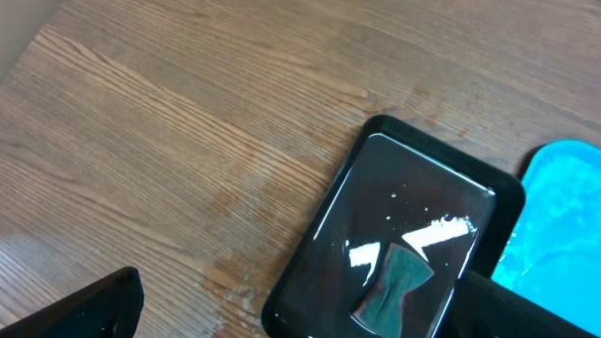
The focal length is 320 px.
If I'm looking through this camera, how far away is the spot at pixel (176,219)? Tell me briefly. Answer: About 395 mm.
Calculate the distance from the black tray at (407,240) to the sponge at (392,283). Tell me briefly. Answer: 52 mm or so.
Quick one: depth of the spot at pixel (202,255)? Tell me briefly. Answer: Around 384 mm.
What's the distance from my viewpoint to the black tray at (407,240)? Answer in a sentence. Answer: It's 371 mm away.
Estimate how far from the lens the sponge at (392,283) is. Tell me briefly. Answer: Roughly 362 mm from the viewpoint.
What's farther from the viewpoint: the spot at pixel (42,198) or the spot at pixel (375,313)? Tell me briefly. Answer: Farther: the spot at pixel (42,198)
